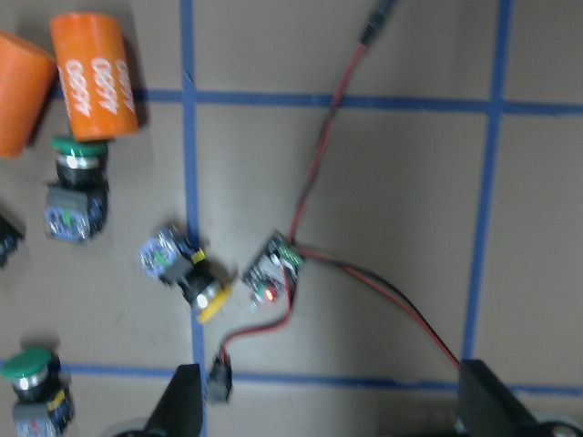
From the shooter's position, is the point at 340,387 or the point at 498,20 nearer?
the point at 498,20

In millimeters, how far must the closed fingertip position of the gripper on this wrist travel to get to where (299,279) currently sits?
204

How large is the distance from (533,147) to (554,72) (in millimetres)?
58

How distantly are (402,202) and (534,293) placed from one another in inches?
5.55

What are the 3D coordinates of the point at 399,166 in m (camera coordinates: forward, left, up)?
(0.340, -0.085, 0.044)

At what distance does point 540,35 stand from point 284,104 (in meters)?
0.20

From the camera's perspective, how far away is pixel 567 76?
32.3 cm

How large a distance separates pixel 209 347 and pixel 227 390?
4.0cm

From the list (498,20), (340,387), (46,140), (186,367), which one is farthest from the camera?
(340,387)

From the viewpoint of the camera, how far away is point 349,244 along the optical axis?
356mm

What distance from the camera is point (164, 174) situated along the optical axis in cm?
34.8

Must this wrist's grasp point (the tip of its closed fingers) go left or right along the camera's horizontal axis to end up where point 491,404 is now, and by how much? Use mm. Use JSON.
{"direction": "right", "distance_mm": 44}

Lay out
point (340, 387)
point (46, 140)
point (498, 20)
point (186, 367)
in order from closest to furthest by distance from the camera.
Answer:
1. point (186, 367)
2. point (498, 20)
3. point (46, 140)
4. point (340, 387)

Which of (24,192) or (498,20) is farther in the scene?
(24,192)

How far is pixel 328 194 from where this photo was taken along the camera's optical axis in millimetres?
347

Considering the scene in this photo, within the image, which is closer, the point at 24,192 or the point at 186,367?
the point at 186,367

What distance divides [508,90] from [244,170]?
0.707 feet

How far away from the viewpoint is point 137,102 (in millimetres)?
337

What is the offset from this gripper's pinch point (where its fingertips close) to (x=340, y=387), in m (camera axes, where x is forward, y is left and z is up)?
(0.223, -0.030, -0.095)

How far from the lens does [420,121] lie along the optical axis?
1.092 ft

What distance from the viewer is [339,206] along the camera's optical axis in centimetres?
34.9

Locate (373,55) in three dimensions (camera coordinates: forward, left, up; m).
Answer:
(0.323, -0.060, 0.126)

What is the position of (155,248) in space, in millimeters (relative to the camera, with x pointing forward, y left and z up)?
(334, 110, -23)

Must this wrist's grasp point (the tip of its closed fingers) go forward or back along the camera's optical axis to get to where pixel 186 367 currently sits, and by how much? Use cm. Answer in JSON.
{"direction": "back", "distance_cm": 1.9}

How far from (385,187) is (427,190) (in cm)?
3.4

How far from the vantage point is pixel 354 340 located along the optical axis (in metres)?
0.37

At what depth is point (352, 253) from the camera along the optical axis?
357 millimetres
